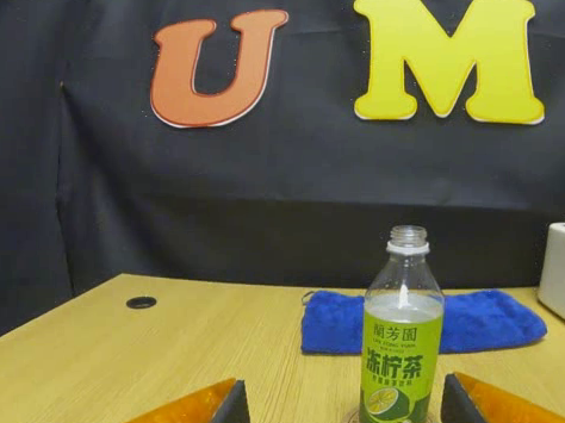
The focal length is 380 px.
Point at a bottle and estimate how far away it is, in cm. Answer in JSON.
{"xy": [407, 303], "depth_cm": 24.4}
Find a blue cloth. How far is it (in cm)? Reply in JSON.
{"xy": [486, 321], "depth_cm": 46.6}
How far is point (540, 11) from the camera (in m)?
0.512
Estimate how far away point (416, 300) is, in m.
0.244
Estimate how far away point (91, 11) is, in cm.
64.1
